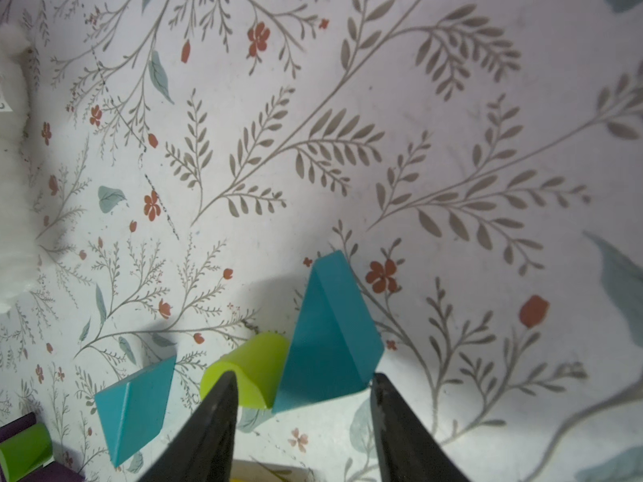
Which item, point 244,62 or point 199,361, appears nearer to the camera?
point 244,62

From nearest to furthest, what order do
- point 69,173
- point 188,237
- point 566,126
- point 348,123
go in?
point 566,126
point 348,123
point 188,237
point 69,173

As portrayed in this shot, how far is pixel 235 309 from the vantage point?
14.1cm

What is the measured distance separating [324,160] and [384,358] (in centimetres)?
8.0

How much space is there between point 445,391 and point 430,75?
10.7cm

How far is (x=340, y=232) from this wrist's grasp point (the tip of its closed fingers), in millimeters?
57

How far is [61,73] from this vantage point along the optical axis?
7.41 inches

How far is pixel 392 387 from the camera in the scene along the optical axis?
87 millimetres

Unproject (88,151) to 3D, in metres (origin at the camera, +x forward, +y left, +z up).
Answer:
(0.183, 0.169, 0.060)

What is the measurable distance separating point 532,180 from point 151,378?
0.656 feet

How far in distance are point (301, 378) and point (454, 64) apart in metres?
0.113

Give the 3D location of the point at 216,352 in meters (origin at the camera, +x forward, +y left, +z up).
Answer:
(0.149, 0.059, -0.058)

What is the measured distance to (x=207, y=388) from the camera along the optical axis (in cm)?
11.2

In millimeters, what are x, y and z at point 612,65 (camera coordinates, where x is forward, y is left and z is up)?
(80, -81, 46)

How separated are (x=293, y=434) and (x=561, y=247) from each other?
0.130m

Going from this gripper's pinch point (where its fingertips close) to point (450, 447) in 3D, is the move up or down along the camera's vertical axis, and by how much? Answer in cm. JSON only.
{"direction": "down", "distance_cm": 2.3}

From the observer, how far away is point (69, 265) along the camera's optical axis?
0.678 feet

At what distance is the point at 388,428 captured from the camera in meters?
0.077

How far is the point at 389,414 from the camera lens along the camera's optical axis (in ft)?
0.253

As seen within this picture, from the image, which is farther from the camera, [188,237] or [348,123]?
[188,237]

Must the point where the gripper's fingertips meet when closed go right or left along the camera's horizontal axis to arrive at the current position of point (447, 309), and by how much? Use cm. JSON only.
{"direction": "right", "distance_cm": 5.1}

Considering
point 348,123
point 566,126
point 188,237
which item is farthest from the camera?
point 188,237

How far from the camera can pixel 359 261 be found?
11.2cm

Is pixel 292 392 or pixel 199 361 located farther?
pixel 199 361

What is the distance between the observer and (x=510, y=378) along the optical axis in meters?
0.096

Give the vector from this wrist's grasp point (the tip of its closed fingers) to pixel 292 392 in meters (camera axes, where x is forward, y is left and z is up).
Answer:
(0.000, 0.005, -0.001)

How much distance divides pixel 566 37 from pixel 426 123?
0.135 ft
